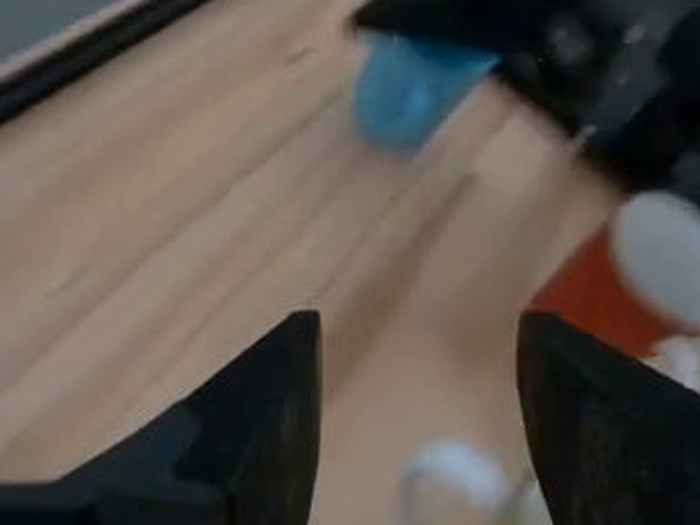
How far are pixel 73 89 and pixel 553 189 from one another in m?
0.391

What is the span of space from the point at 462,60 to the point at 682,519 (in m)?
0.468

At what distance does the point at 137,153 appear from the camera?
0.503 meters

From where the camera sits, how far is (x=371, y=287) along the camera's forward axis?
0.513m

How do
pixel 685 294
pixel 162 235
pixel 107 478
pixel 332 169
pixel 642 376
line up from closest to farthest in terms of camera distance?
pixel 107 478
pixel 642 376
pixel 685 294
pixel 162 235
pixel 332 169

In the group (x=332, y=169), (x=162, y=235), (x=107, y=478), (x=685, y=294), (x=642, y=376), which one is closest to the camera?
(x=107, y=478)

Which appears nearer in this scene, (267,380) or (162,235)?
(267,380)

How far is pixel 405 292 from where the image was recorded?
0.523m

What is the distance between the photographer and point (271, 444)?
2.85 inches

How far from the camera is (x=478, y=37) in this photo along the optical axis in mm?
345

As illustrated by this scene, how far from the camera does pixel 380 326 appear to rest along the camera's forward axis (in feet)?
1.645

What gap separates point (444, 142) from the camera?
2.010 feet

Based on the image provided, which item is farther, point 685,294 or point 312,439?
point 685,294

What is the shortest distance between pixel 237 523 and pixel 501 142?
60.6cm

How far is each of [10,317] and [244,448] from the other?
0.398 m

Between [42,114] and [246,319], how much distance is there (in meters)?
0.197

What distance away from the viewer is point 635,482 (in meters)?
0.072

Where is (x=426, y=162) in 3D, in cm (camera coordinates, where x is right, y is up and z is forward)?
(6.2, 8.1, 59.4)

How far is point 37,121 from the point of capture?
48.7cm

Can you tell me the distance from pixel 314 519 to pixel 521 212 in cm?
30.5

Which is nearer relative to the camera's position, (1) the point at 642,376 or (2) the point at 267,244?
(1) the point at 642,376

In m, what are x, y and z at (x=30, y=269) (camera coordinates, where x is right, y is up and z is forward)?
(-0.189, -0.004, 0.437)

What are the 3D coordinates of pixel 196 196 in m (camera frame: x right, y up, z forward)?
(-0.104, 0.045, 0.502)
